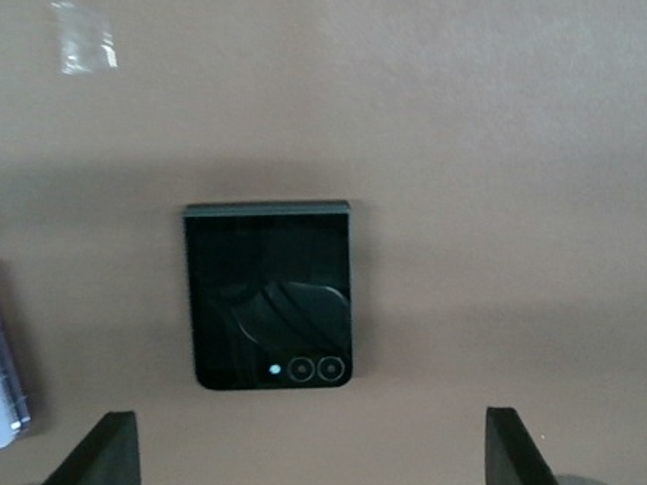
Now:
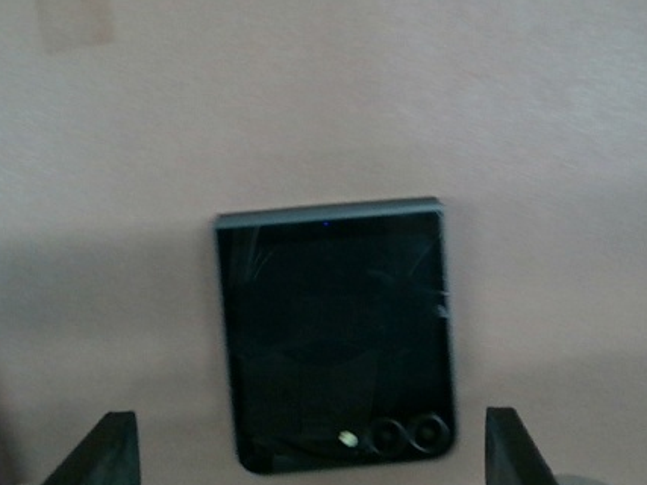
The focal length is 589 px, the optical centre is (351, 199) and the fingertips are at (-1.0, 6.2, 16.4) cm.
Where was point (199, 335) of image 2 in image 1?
[171, 290]
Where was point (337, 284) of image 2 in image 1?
[272, 261]
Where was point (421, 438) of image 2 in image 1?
[326, 372]
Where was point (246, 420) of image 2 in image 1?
[202, 353]
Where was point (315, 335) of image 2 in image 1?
[255, 296]
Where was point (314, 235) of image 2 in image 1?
[257, 225]
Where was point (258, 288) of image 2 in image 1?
[215, 261]
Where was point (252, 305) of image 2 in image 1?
[210, 273]
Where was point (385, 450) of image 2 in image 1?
[301, 379]
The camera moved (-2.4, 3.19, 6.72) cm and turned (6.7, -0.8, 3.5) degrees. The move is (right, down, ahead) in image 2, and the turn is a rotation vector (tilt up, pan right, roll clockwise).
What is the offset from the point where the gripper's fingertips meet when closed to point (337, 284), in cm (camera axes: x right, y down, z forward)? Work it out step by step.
Same point in image 1: (272, 261)
Lens distortion: small
With the camera's turn undone = (272, 261) rotated by (-6.7, 0.8, -3.5) degrees = (285, 336)
Shift in x = 285 - 337 = -52 px
Pixels from centre = 285 - 351 = -66 px
Depth = (focal length * move right - pixels from centre * move ahead) / shift = (589 * (-2.4) - (-66) * 6.72) / (-52) = (-1413.6 - (-443.52)) / (-52) = -970.08 / (-52) = 18.7 cm
Right of the camera = (x - centre x) * depth / focal length = (337 - 351) * 18.7 / 589 = -0.4 cm
Down from the camera = (y - centre y) * depth / focal length = (284 - 199) * 18.7 / 589 = 2.7 cm
From the fingertips = (right, down, depth) - fingertips = (-0.4, 2.7, 18.7) - (-1.0, 6.2, 16.4) = (0.6, -3.5, 2.3) cm
Between the fingers? no
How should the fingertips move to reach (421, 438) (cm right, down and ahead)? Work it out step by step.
Same point in image 1: (326, 372)
Lens distortion: small
With the camera's turn undone = (326, 372) rotated by (-6.7, 0.8, -3.5) degrees = (347, 451)
Shift in x = 347 - 421 = -74 px
Pixels from centre = 347 - 351 = -4 px
Depth = (focal length * move right - pixels from centre * move ahead) / shift = (589 * (-2.4) - (-4) * 6.72) / (-74) = (-1413.6 - (-26.88)) / (-74) = -1386.72 / (-74) = 18.7 cm
Right of the camera = (x - centre x) * depth / focal length = (421 - 351) * 18.7 / 589 = 2.2 cm
Down from the camera = (y - centre y) * depth / focal length = (438 - 199) * 18.7 / 589 = 7.6 cm
From the fingertips = (right, down, depth) - fingertips = (2.2, 7.6, 18.7) - (-1.0, 6.2, 16.4) = (3.2, 1.4, 2.3) cm
Between the fingers? no
